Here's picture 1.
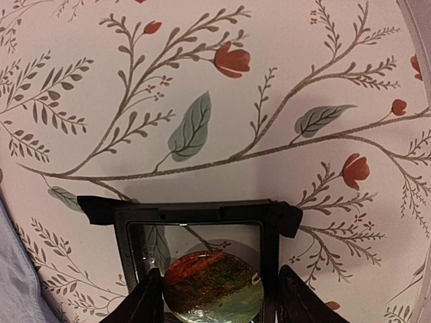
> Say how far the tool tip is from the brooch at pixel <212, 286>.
0.5 inches
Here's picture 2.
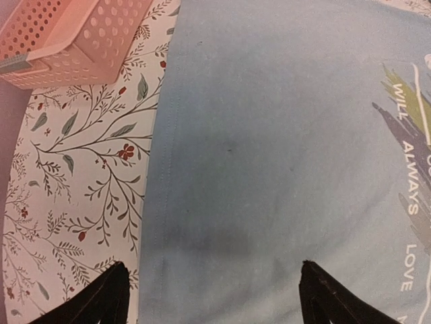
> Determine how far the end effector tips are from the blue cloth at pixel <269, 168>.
4.0 inches
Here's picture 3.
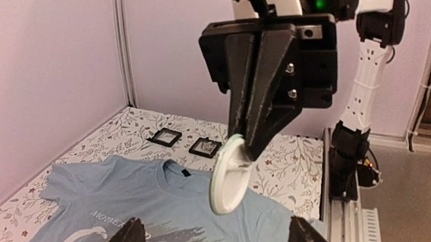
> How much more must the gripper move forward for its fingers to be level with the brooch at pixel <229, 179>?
1.1 inches
